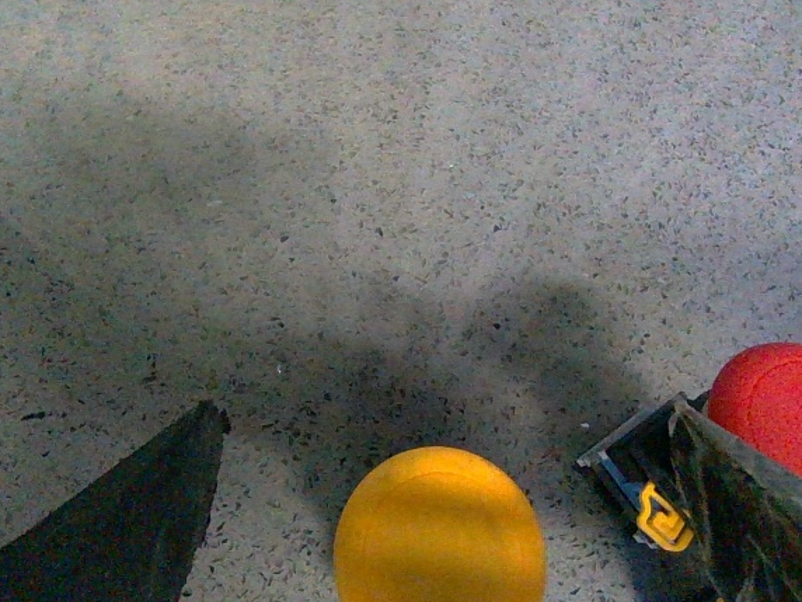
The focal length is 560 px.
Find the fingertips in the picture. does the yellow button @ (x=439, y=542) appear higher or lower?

In the picture, the yellow button @ (x=439, y=542) appears lower than the fingertips.

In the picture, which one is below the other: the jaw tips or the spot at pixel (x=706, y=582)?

The spot at pixel (x=706, y=582) appears below the jaw tips in the picture.

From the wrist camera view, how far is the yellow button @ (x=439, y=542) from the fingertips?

2.0 centimeters, roughly.

